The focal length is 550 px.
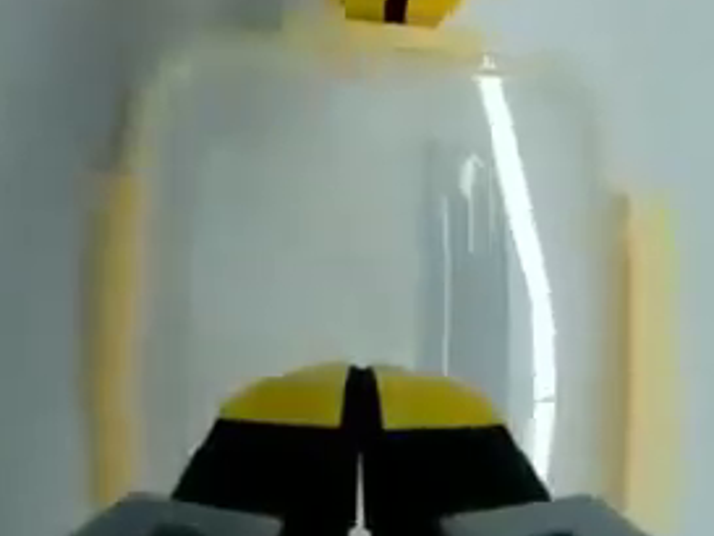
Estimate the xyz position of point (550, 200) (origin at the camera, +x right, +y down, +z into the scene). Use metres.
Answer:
(0.083, -0.027, 0.226)

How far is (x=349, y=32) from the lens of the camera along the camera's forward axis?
0.220 metres

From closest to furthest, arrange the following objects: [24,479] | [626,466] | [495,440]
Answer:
[495,440], [24,479], [626,466]

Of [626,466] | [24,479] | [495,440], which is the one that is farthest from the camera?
[626,466]

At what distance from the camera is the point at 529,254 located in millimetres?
223

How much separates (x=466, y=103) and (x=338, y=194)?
0.225 feet

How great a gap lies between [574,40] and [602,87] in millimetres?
27

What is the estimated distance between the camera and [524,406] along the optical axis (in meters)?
0.219

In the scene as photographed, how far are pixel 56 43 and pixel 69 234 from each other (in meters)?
0.087

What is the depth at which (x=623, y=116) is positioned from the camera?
0.770 ft

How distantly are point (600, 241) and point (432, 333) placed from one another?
86mm

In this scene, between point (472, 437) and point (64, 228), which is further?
point (64, 228)

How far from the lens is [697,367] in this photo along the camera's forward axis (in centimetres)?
23.1

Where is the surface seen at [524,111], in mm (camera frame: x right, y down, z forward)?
(74, -67, 228)

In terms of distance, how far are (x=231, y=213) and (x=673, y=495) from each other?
246 millimetres

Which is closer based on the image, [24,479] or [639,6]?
[24,479]

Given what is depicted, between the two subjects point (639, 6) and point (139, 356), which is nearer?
point (139, 356)

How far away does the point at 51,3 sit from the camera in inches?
8.03

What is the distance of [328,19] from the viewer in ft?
0.721

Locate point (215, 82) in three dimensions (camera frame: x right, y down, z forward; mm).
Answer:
(-59, -74, 212)

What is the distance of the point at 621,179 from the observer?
232mm

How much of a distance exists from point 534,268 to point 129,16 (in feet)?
0.677

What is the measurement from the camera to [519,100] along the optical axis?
22.8 centimetres
